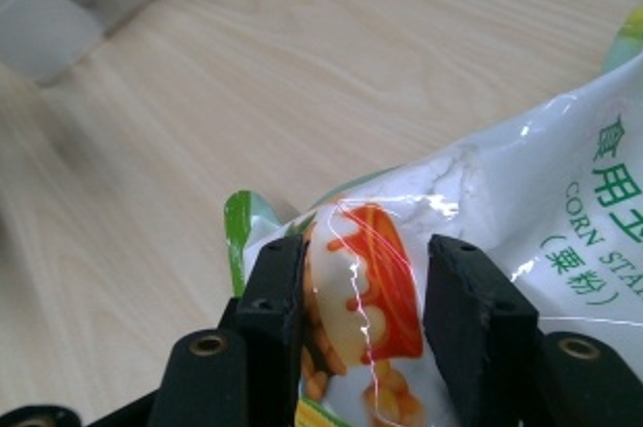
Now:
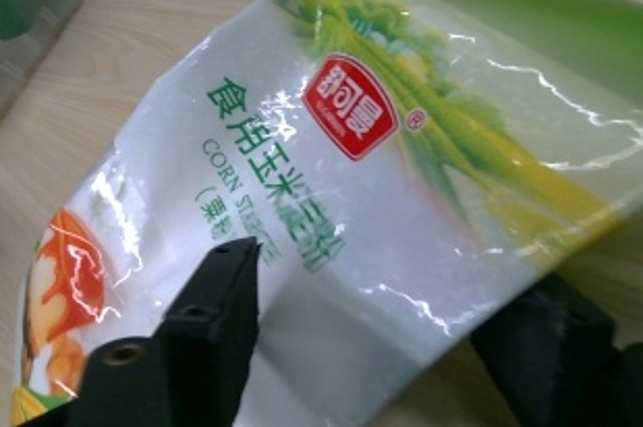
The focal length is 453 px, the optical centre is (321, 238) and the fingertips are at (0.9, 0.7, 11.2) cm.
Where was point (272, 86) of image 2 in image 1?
out of view
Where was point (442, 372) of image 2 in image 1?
out of view
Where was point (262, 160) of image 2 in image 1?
[630, 217]
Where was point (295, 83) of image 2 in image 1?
out of view
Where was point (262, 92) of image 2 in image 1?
[637, 140]
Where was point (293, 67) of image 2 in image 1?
out of view
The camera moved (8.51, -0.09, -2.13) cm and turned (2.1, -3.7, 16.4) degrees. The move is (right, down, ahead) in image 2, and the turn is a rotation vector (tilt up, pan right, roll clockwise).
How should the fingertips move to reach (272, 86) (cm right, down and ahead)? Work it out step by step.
Match in image 1: out of view, so can't triangulate
Estimated depth: about 11.9 cm
Right of the camera = (x - centre x) * depth / focal length = (272 - 321) * 11.9 / 453 = -1.3 cm
Down from the camera = (y - centre y) * depth / focal length = (86 - 238) * 11.9 / 453 = -4.0 cm
From the fingertips = (right, down, depth) - fingertips = (-1.3, -4.0, 11.9) - (0.9, 0.7, 11.2) = (-2.2, -4.7, 0.7) cm
Between the fingers? no
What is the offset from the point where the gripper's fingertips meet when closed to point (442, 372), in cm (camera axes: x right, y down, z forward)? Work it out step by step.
Match in image 1: out of view, so can't triangulate
Estimated depth: about 12.2 cm
Right of the camera = (x - centre x) * depth / focal length = (442 - 321) * 12.2 / 453 = 3.3 cm
Down from the camera = (y - centre y) * depth / focal length = (372 - 238) * 12.2 / 453 = 3.6 cm
From the fingertips = (right, down, depth) - fingertips = (3.3, 3.6, 12.2) - (0.9, 0.7, 11.2) = (2.4, 2.9, 1.0) cm
Between the fingers? no
